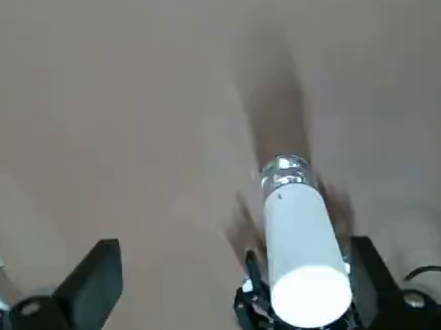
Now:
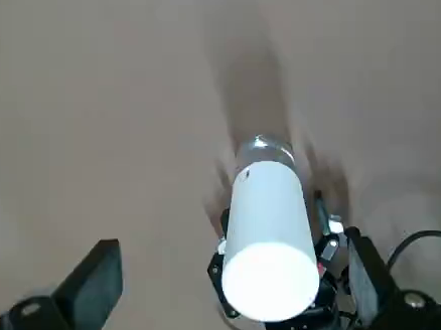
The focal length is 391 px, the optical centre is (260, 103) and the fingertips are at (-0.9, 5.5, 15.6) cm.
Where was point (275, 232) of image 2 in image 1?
[312, 256]
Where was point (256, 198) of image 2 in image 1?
[290, 221]
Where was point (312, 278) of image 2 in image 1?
[345, 295]
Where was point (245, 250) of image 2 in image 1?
[290, 274]
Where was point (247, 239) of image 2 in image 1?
[289, 263]
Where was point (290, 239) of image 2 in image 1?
[327, 262]
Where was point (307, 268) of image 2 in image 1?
[341, 287]
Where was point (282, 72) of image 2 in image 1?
[304, 95]
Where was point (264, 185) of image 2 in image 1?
[295, 208]
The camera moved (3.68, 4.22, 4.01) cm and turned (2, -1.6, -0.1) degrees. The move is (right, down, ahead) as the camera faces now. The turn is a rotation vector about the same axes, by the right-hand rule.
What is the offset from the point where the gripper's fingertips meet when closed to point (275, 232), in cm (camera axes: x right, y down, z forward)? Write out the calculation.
Same point in image 1: (312, 256)
Lens distortion: small
With the camera's turn undone = (312, 256) rotated by (-2, 1.6, 0.1) degrees = (324, 273)
Shift in x = 324 - 275 = 49 px
Pixels from centre = 324 - 260 = 64 px
Depth = (focal length * move right - pixels from centre * move ahead) / shift = (391 * 3.68 - 64 * 4.01) / 49 = (1438.88 - 256.64) / 49 = 1182.24 / 49 = 24.1 cm
Right of the camera = (x - centre x) * depth / focal length = (275 - 260) * 24.1 / 391 = 0.9 cm
Down from the camera = (y - centre y) * depth / focal length = (232 - 103) * 24.1 / 391 = 8.0 cm
Offset = (right, down, depth) - fingertips = (0.9, 8.0, 24.1) - (-0.9, 5.5, 15.6) = (1.8, 2.5, 8.5) cm
Between the fingers? no
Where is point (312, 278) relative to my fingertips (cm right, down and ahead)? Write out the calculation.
Same point in image 1: (345, 295)
Lens distortion: small
With the camera's turn undone = (345, 295) rotated by (-2, 1.6, 0.1) degrees = (358, 314)
Shift in x = 358 - 312 = 46 px
Pixels from centre = 358 - 260 = 98 px
Depth = (focal length * move right - pixels from centre * move ahead) / shift = (391 * 3.68 - 98 * 4.01) / 46 = (1438.88 - 392.98) / 46 = 1045.9 / 46 = 22.7 cm
Right of the camera = (x - centre x) * depth / focal length = (312 - 260) * 22.7 / 391 = 3.0 cm
Down from the camera = (y - centre y) * depth / focal length = (278 - 103) * 22.7 / 391 = 10.2 cm
Offset = (right, down, depth) - fingertips = (3.0, 10.2, 22.7) - (-0.9, 5.5, 15.6) = (3.9, 4.7, 7.1) cm
Between the fingers? no
